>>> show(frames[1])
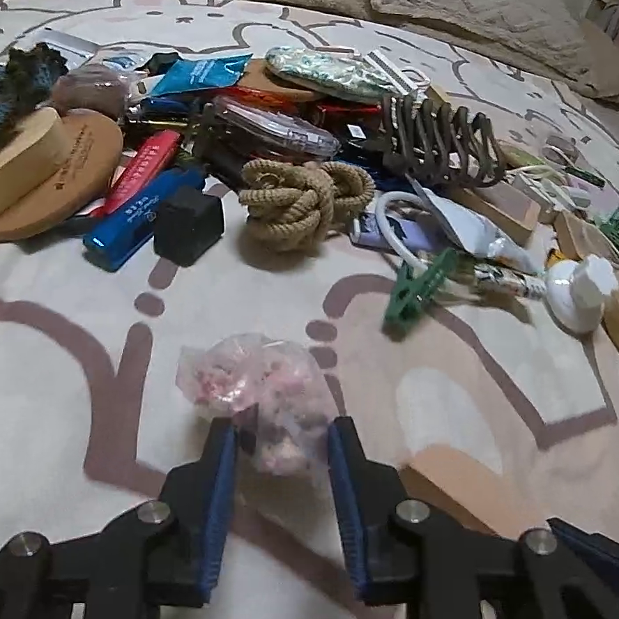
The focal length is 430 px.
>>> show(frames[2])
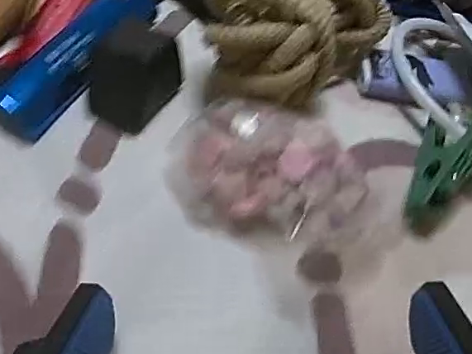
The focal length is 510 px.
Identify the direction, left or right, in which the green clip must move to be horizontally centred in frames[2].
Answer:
left
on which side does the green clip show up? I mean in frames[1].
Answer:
right
